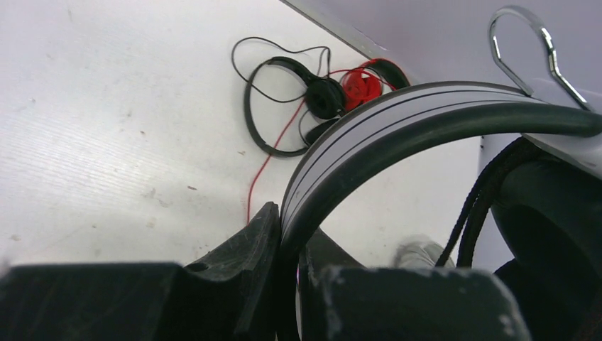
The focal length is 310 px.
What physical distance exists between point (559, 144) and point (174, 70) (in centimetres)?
44.6

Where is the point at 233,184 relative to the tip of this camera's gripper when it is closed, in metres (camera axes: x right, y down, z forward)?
(-0.094, -0.002, 0.316)

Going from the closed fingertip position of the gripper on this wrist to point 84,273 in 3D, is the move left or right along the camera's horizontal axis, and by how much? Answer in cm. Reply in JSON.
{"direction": "left", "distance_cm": 1.9}

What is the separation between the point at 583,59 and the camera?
54.9cm

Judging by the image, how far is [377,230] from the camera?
61.4cm

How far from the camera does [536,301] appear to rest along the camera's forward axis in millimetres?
124

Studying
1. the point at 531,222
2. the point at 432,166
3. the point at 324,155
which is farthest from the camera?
the point at 432,166

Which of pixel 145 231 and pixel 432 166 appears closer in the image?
pixel 145 231

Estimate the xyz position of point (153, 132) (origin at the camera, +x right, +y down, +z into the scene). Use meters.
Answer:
(-0.196, -0.056, 0.411)

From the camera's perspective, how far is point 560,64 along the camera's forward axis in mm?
572

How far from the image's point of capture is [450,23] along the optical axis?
54.2 cm

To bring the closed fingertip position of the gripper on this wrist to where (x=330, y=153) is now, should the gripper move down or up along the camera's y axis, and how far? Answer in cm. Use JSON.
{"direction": "up", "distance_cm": 2.4}

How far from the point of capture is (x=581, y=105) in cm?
9.4

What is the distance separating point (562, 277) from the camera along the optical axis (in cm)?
11.5

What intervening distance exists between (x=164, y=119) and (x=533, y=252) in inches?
16.56

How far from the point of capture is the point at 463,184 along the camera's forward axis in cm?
78.5

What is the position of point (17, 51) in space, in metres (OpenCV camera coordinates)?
(-0.317, -0.138, 0.342)

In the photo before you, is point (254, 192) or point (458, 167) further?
point (458, 167)

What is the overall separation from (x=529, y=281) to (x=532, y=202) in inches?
1.34

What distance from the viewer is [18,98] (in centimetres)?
34.0

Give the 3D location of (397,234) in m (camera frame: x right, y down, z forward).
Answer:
(0.205, 0.127, 0.643)

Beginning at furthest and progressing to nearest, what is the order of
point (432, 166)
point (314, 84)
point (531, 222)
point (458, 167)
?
point (458, 167)
point (432, 166)
point (314, 84)
point (531, 222)

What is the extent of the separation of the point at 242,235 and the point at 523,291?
0.121 m

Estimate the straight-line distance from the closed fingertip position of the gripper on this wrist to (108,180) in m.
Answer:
0.327

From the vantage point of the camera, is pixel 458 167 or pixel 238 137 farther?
pixel 458 167

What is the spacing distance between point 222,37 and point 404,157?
464mm

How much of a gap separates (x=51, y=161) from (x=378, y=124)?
15.85 inches
